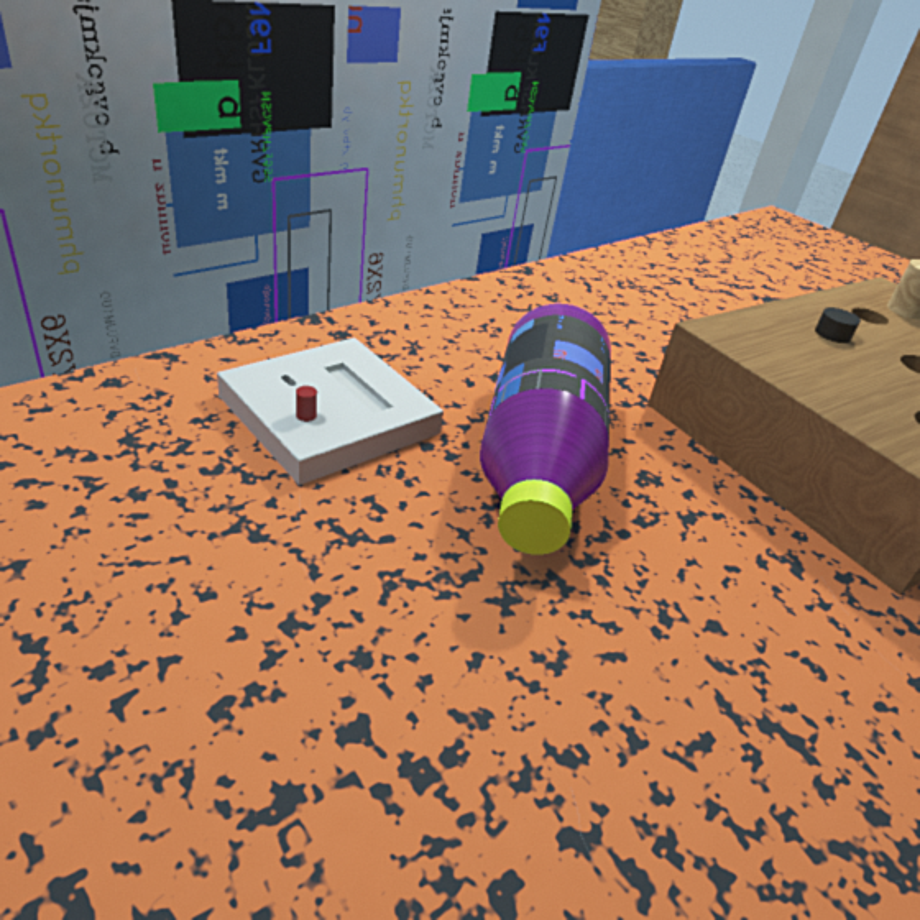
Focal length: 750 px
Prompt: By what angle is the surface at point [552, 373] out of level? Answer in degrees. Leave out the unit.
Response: 7

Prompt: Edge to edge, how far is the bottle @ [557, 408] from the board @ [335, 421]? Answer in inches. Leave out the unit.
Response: 1

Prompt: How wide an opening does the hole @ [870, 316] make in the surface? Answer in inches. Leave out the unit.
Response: 1

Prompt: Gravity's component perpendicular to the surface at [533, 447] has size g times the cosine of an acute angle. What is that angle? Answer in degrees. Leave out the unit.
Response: 34

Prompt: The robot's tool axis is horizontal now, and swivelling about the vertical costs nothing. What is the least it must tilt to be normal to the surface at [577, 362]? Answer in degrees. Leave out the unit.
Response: 76

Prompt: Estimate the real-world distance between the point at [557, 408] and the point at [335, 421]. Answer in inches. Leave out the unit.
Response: 5

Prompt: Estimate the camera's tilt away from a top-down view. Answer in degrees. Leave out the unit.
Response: 53

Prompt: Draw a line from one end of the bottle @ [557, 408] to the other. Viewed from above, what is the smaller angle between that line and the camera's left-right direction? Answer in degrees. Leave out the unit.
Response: 80

